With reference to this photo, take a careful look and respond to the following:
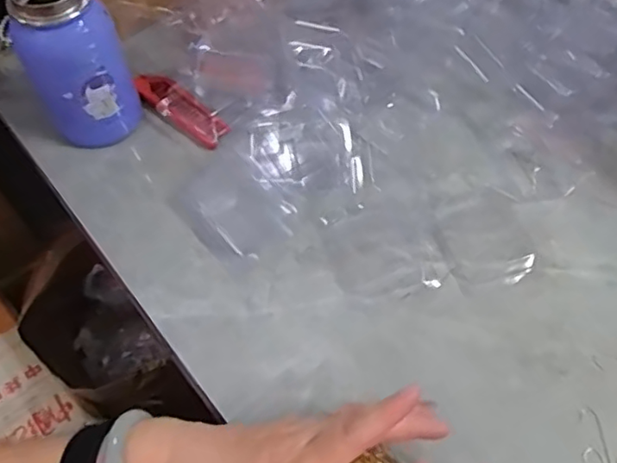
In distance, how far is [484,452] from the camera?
383 mm

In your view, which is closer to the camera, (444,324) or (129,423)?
(129,423)

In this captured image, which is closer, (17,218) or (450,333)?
(450,333)

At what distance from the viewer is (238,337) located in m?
0.430

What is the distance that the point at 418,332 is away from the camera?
16.82 inches

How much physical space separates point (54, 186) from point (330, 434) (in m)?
0.324

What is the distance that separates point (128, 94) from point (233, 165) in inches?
4.59

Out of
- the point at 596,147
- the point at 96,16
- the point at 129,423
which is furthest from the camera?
the point at 596,147

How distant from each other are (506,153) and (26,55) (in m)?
0.403

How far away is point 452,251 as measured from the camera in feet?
1.521

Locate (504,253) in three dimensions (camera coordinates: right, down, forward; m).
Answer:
(0.158, 0.017, 0.462)

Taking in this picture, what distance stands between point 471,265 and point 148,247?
10.17 inches

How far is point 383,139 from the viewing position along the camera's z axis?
0.520 metres

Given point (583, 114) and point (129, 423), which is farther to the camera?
point (583, 114)

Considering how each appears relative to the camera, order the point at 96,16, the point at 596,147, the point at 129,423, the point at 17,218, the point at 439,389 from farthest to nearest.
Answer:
the point at 17,218 > the point at 596,147 > the point at 96,16 > the point at 439,389 > the point at 129,423

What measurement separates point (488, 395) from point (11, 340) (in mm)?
584

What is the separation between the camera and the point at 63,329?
0.806 m

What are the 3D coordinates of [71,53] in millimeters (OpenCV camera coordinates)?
(-177, -133, 432)

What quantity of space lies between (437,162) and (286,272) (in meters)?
0.171

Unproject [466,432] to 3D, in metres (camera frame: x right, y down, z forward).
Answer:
(0.106, 0.134, 0.390)

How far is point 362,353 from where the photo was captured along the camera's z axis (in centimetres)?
42.0

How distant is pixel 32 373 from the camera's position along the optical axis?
0.698 metres

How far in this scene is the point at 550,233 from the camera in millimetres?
470
